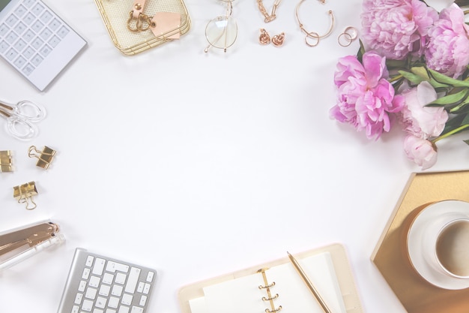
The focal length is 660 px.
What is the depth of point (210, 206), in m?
1.050
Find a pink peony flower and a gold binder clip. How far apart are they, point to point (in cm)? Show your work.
Pink peony flower: at (365, 94), depth ≈ 97.2 cm
Gold binder clip: at (25, 194), depth ≈ 104.0 cm
Offset across the image ≈ 54.1 cm
Depth offset = 104.0 - 97.2 = 6.8 cm
Distance = sqrt(offset across the image^2 + depth offset^2) = sqrt(54.1^2 + 6.8^2) = 54.5 cm
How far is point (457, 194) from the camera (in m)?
1.037
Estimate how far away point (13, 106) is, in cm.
104.0
